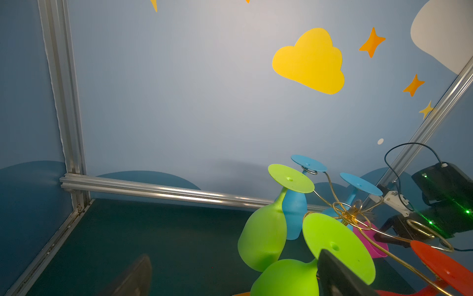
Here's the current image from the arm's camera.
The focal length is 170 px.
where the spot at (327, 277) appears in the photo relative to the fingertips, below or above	below
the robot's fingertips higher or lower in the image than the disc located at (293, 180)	lower
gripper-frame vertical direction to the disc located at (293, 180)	down
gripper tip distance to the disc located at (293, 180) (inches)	7.3
